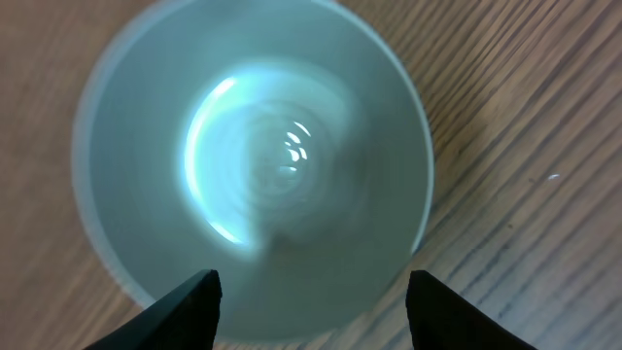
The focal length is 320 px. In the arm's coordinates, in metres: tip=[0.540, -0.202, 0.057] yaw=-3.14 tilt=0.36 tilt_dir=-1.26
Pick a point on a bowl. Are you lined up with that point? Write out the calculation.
Bowl: pixel (254, 161)
Where the gripper would land: (321, 237)
Offset right in the picture ≈ -0.032 m
Offset up in the picture ≈ 0.035 m
Picture right, in the arm's axes = (cos(yaw), sin(yaw)) = (cos(-3.14), sin(-3.14)) = (-1.000, -0.002)
Picture up, in the arm's axes = (-sin(yaw), cos(yaw)) = (0.002, -1.000)
Move = offset right × picture right + offset up × picture up = -0.032 × (-1.000, -0.002) + 0.035 × (0.002, -1.000) = (0.032, -0.035) m
Target = tip + move = (0.540, -0.202) + (0.032, -0.035) = (0.572, -0.237) m
Length of the move = √(0.032² + (-0.035)²) = 0.047 m
Lined up (within 0.02 m)? 0.047 ≥ 0.02, so no
